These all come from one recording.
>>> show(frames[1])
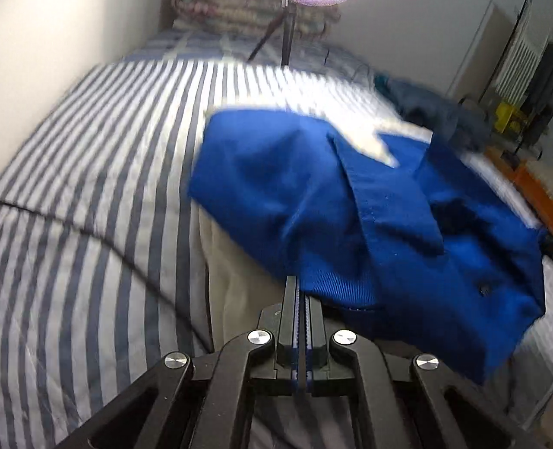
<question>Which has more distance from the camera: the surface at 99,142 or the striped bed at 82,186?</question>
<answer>the surface at 99,142</answer>
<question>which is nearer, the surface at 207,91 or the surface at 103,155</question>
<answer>the surface at 103,155</answer>
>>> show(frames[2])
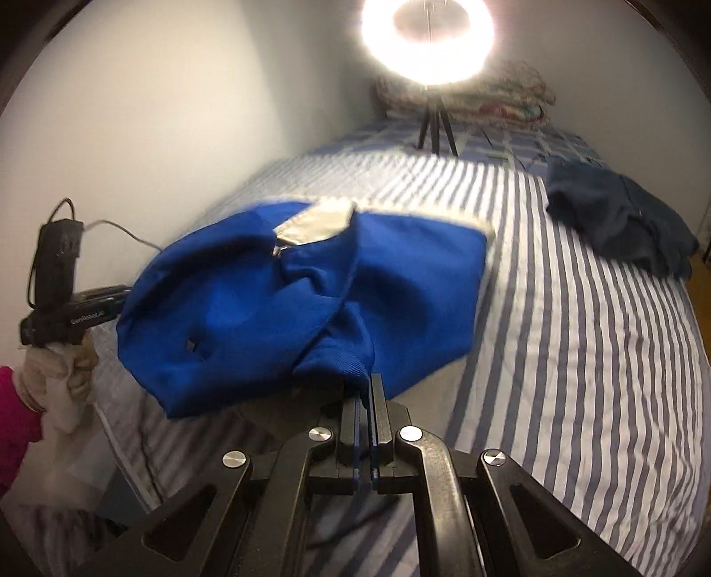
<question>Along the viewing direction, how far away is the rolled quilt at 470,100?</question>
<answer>769 mm</answer>
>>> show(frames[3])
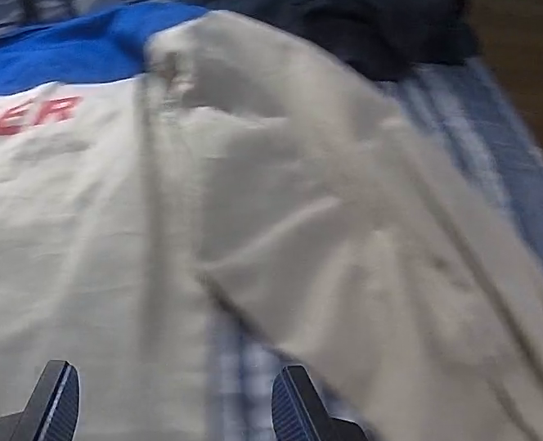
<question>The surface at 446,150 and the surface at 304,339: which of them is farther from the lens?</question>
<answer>the surface at 446,150</answer>
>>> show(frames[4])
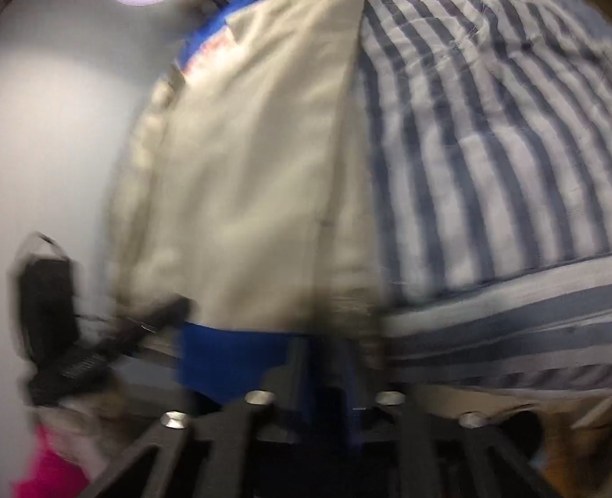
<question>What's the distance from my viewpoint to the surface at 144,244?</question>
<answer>290 mm</answer>
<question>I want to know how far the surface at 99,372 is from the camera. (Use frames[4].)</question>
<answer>169 mm</answer>
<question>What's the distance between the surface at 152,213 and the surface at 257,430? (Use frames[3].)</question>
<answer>163 mm</answer>
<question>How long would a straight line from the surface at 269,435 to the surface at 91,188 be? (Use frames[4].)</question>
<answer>826 mm</answer>
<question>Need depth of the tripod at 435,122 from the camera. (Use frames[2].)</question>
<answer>502 mm</answer>
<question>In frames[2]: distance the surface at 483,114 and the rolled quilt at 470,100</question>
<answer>73 mm</answer>
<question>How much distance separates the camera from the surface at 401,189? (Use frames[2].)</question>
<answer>422 mm</answer>
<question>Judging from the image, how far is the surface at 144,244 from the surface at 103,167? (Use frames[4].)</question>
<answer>573 mm</answer>
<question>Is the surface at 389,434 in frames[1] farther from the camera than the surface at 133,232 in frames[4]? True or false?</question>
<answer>false</answer>
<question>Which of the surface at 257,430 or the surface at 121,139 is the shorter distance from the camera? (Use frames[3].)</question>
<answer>the surface at 257,430</answer>
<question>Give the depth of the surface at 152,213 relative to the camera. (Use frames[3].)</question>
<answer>329 mm</answer>
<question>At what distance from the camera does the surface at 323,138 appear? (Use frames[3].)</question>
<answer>364 mm</answer>
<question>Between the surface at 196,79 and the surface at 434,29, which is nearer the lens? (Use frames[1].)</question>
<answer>the surface at 196,79</answer>
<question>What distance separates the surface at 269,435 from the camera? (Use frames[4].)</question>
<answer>64 mm</answer>
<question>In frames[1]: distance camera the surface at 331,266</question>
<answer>119 mm</answer>
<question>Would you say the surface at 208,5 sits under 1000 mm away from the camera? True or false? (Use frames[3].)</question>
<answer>true</answer>
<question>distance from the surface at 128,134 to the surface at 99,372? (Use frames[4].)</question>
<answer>801 mm</answer>
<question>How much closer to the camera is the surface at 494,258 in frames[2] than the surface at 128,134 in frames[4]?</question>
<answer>404 mm</answer>
